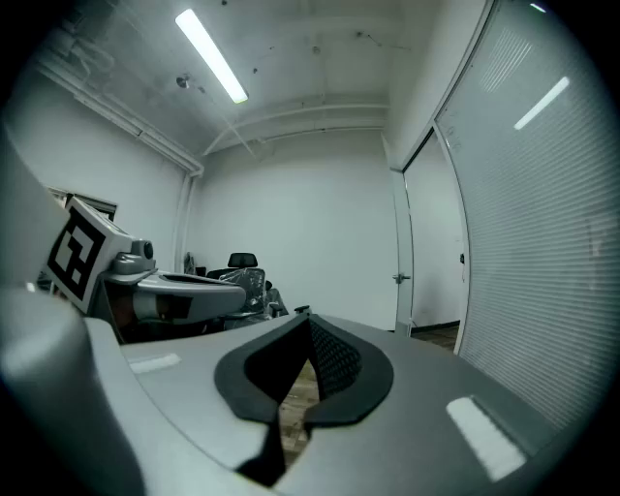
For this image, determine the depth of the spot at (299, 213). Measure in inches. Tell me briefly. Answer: In camera coordinates, the spot at (299, 213) has a depth of 79.1 in.
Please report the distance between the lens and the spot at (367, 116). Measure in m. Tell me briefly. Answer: Seen from the camera, the spot at (367, 116) lies at a depth of 1.656 m.
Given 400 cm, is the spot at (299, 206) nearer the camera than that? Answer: Yep.
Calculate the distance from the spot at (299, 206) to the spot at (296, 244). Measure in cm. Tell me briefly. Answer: The distance from the spot at (299, 206) to the spot at (296, 244) is 53.6 cm.
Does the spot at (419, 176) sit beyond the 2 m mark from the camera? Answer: Nope.
